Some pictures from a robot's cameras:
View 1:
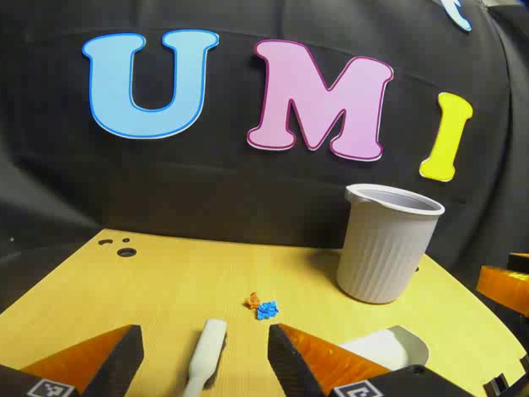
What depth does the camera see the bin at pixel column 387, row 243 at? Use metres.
Approx. 0.467m

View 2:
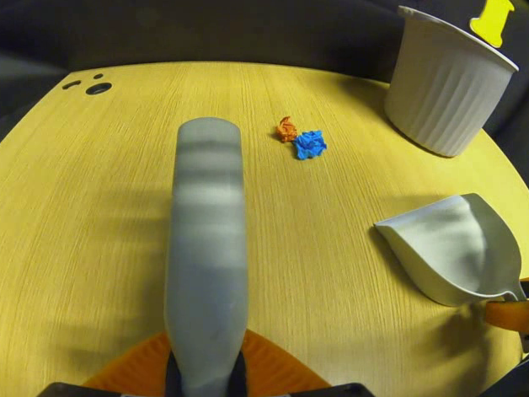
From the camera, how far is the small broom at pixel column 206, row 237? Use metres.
Approx. 0.112m

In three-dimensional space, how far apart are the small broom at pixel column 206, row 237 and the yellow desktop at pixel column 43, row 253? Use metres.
Approx. 0.213m

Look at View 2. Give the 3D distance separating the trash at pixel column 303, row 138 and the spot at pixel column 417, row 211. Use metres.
Approx. 0.177m

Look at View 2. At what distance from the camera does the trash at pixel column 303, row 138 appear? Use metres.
Approx. 0.336m

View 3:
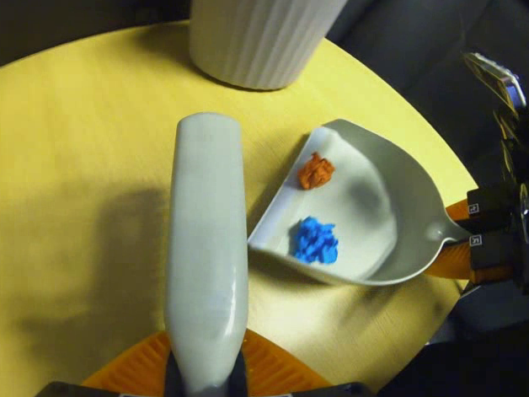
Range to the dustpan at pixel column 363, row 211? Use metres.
Approx. 0.277m

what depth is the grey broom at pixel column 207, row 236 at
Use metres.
Approx. 0.108m

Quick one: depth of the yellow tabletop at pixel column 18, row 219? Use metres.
Approx. 0.168m

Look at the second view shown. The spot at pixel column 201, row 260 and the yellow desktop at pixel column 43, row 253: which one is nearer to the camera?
The spot at pixel column 201, row 260

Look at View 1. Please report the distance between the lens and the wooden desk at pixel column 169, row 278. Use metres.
Approx. 0.540m

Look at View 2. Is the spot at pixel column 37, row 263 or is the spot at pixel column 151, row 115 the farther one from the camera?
The spot at pixel column 151, row 115

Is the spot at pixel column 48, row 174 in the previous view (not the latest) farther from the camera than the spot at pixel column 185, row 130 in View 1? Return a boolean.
False

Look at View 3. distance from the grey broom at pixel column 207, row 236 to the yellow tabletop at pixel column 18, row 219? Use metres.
Approx. 0.206m

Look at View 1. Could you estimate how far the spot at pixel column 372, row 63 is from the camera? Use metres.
Approx. 0.559m

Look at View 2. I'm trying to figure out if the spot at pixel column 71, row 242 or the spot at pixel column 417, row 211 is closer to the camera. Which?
The spot at pixel column 71, row 242

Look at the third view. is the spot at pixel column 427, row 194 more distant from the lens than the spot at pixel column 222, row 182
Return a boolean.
True

